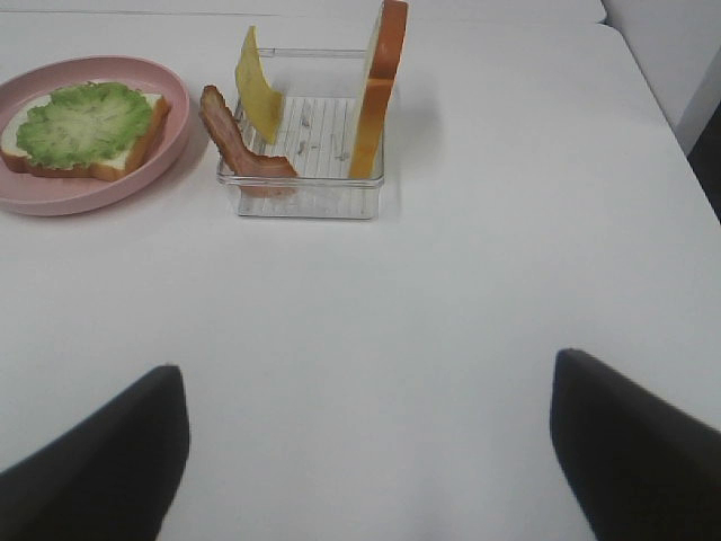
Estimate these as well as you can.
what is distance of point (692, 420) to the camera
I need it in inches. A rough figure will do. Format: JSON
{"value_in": 3}
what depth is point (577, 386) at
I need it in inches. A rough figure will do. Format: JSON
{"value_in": 4}
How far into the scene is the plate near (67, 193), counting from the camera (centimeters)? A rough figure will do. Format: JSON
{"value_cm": 49}
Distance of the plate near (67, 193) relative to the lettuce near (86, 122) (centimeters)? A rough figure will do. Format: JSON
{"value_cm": 7}
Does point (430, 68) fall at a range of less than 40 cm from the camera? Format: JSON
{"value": false}
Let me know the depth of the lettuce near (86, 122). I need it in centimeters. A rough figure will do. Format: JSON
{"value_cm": 51}
